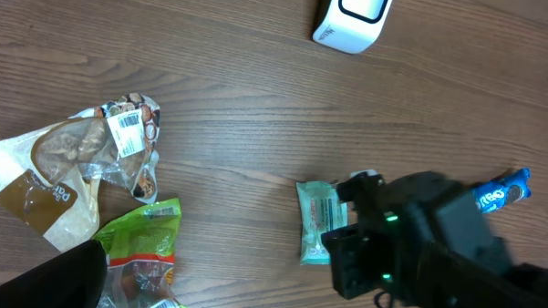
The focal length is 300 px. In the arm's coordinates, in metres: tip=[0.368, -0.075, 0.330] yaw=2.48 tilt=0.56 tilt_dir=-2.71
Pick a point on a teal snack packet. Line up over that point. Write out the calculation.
Teal snack packet: at (324, 212)
Spot straight below the gripper: (189, 184)
Gap right in the image ≈ 0.200 m
Gap up in the image ≈ -0.043 m
Image right, in the arm's axes = (cos(yaw), sin(yaw)) = (cos(2.48), sin(2.48)) = (-0.789, 0.614)
Image up, in the arm's axes = (-sin(yaw), cos(yaw)) = (-0.614, -0.789)
Move = gap right * image right + gap up * image up = 0.200 * (-0.789, 0.614) + (-0.043) * (-0.614, -0.789) = (-0.131, 0.157) m
Target = tip + move = (0.368, -0.075) + (-0.131, 0.157) = (0.237, 0.082) m
Distance to move = sqrt((-0.131)^2 + 0.157^2) = 0.204 m
Lined up before moving (within 0.02 m)? 0.204 >= 0.02, so no
